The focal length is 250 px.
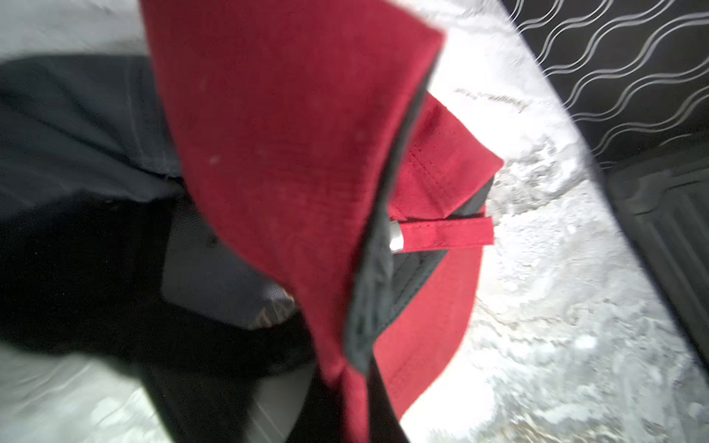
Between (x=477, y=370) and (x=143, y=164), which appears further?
(x=477, y=370)

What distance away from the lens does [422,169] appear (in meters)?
0.150

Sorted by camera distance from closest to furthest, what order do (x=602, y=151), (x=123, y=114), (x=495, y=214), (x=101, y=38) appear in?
(x=123, y=114)
(x=101, y=38)
(x=495, y=214)
(x=602, y=151)

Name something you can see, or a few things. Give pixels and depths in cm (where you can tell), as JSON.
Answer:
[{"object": "silver buckle", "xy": [396, 237]}, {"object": "red back strap", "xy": [448, 232], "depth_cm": 14.8}]

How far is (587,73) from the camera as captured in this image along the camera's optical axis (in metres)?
0.366

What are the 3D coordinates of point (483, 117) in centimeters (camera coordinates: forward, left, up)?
(28.6, -15.5, 9.9)

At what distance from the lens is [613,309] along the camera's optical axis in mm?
279

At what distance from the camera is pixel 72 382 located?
12.3cm

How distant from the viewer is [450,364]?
19.4 centimetres

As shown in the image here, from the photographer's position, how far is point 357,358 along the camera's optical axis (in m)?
0.079

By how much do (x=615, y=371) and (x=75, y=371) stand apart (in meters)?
0.440

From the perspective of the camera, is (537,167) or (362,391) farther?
(537,167)

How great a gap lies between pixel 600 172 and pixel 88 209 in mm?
532

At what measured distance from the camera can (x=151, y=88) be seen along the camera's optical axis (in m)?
0.119

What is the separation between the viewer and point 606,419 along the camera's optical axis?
0.235 meters

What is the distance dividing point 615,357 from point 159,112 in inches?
17.37

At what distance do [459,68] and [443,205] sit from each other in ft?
0.743

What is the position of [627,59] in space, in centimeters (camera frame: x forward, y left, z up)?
(32.8, -37.0, 18.6)
